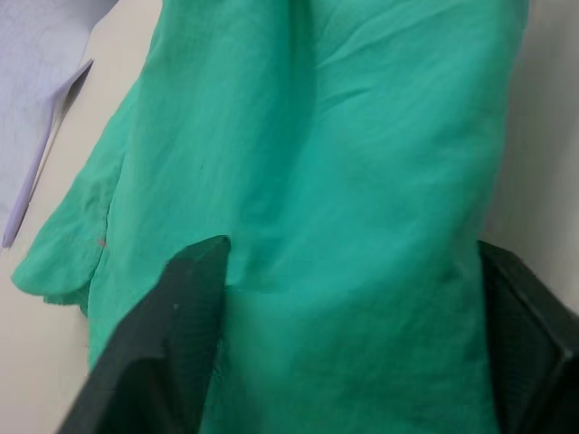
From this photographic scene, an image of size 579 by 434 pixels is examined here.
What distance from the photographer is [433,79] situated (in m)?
0.08

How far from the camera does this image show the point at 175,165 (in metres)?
0.12

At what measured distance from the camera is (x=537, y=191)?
86 millimetres

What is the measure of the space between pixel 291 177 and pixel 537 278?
6.7 cm

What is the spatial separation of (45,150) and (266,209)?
56.2 centimetres

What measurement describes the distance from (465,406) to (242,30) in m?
0.12

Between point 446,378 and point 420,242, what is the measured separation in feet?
0.09

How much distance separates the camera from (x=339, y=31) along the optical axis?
0.357ft

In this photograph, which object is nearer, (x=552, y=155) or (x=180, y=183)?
(x=552, y=155)

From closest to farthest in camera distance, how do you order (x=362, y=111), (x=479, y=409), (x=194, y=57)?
(x=479, y=409), (x=362, y=111), (x=194, y=57)

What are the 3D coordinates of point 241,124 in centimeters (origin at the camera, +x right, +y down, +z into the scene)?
(-1.4, -2.8, 11.0)

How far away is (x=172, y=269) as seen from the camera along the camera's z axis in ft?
0.24

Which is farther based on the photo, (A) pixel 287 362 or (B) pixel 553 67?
(B) pixel 553 67

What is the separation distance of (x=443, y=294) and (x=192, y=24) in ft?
0.40

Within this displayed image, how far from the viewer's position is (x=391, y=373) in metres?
0.07

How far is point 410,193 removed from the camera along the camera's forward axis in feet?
0.23

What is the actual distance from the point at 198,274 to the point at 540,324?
6.5 centimetres

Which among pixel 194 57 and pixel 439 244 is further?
pixel 194 57

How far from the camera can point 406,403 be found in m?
0.07

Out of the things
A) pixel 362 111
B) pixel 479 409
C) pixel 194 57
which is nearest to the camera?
pixel 479 409

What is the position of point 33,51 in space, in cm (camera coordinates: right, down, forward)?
(-39.4, -25.6, 54.4)

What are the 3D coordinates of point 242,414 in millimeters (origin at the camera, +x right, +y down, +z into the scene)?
(-10, 42, 75)

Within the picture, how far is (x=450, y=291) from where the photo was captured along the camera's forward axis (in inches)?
2.64
